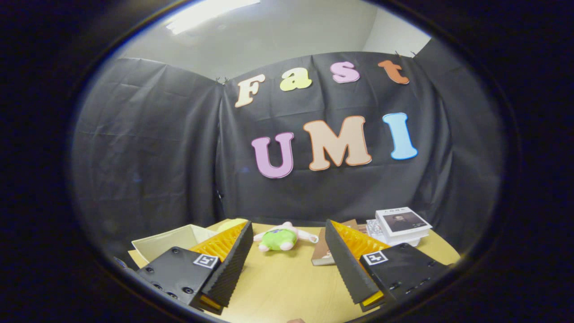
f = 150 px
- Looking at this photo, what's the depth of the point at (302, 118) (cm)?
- approximately 89.8 cm
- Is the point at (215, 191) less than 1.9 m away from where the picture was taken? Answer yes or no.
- yes
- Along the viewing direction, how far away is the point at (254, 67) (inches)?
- approximately 44.0 in
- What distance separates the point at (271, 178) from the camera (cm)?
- approximately 97.7 cm
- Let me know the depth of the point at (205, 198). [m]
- approximately 0.953 m
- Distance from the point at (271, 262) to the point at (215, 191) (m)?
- approximately 0.847 m
